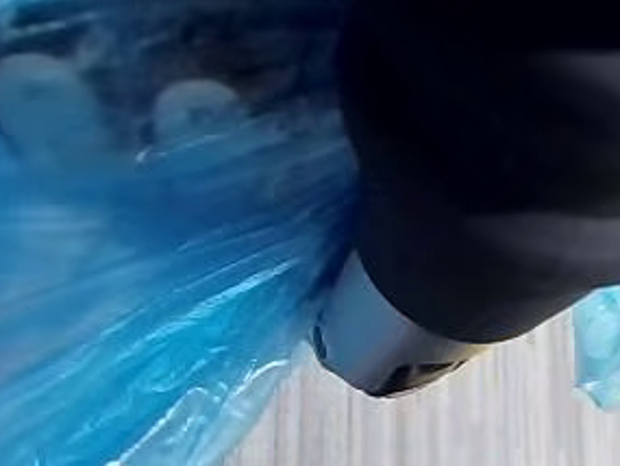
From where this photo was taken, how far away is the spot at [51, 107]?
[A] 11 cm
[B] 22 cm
A
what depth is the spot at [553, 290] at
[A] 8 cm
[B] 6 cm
A
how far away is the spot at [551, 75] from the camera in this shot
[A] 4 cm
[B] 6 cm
B
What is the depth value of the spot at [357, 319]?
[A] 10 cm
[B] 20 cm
A
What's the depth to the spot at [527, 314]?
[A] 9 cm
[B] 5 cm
A
